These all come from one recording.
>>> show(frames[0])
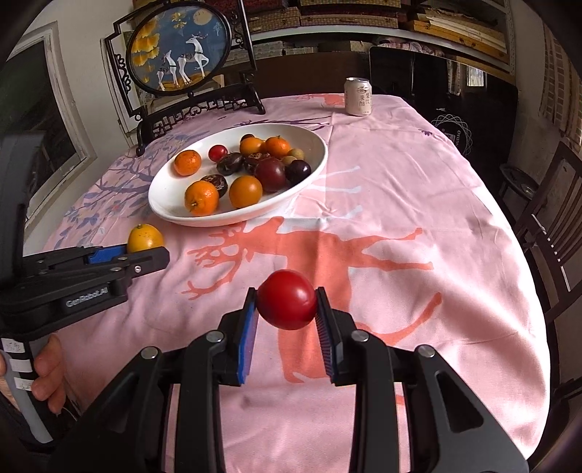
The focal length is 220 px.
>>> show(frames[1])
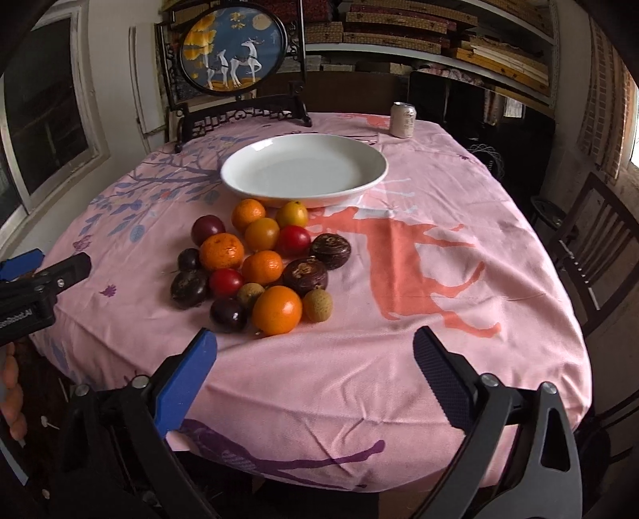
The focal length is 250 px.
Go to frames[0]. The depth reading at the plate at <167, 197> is 11.2 in.
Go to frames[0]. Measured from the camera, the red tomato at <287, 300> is 4.1 in away.
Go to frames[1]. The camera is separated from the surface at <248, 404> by 5.6 in.
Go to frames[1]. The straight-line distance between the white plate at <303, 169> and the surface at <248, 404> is 13.6 in.
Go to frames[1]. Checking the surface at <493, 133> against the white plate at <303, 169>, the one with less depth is the white plate at <303, 169>.
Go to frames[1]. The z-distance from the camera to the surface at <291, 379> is 6.1 in.
